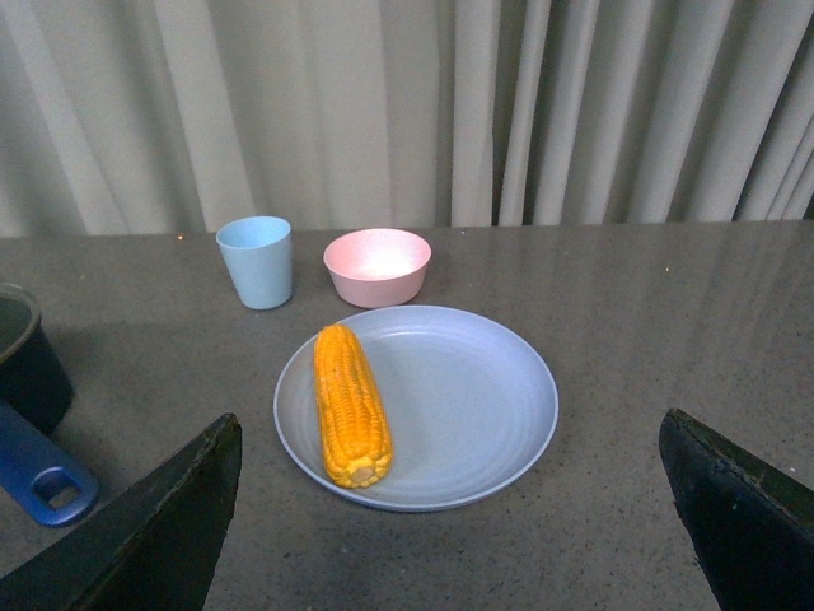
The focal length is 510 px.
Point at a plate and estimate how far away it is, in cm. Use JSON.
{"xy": [471, 407], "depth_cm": 41.1}
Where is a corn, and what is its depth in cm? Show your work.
Pixel: (354, 405)
Endpoints: (317, 410), (381, 402)
Span in pixels = √((381 - 317)² + (410 - 402)²) = 64 px
Physical span ≈ 4.7 cm
Depth = focal length · physical span / span in pixels = 510 · 4.7 / 64 = 37.5 cm
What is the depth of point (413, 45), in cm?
59.2
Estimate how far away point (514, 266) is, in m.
0.62
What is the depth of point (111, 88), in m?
0.60
